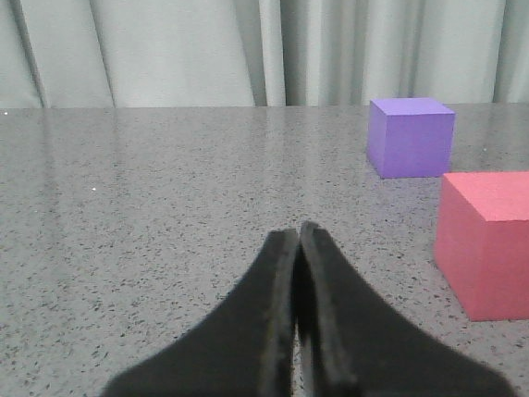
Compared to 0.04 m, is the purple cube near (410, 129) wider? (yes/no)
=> Yes
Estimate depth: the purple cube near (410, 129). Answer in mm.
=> 394 mm
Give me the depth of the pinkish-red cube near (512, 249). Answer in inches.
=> 8.8 in
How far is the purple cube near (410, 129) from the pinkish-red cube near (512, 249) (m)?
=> 0.185 m
